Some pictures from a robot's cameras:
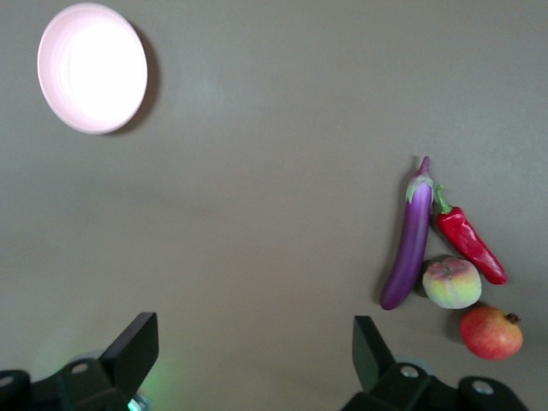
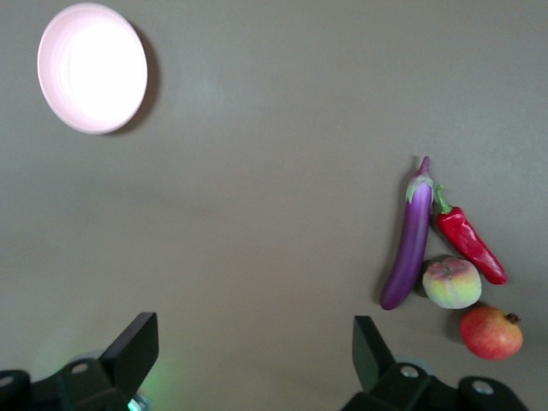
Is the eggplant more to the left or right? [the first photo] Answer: Right
